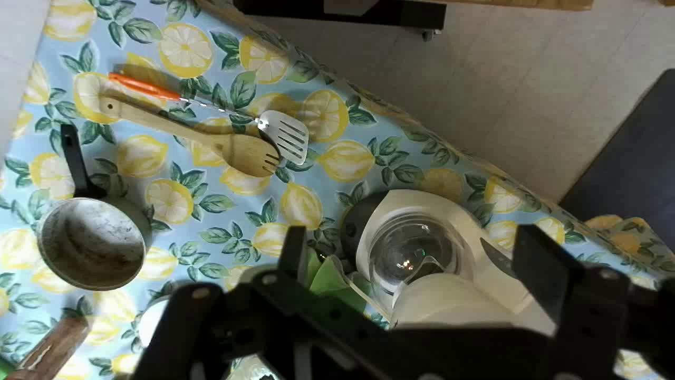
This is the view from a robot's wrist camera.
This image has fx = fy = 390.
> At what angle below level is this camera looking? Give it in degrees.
about 69 degrees
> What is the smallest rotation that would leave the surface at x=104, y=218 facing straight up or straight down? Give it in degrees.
about 2 degrees
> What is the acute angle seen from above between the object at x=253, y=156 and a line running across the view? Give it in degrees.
about 25 degrees
